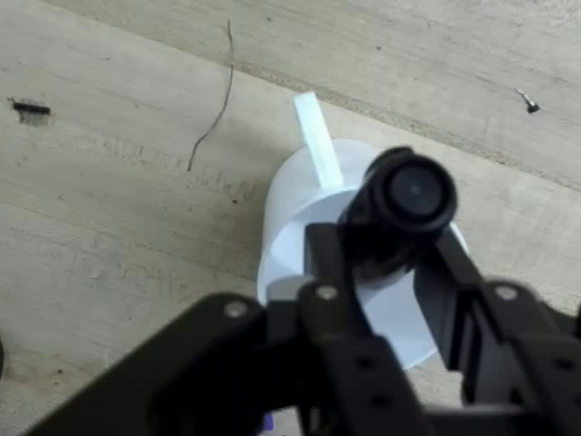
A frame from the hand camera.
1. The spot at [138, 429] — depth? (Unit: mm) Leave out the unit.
90
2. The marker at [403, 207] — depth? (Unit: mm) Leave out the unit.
141
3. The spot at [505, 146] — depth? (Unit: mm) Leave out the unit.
287
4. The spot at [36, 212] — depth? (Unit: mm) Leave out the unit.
287
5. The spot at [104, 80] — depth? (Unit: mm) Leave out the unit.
268
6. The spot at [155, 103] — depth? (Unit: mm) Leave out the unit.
273
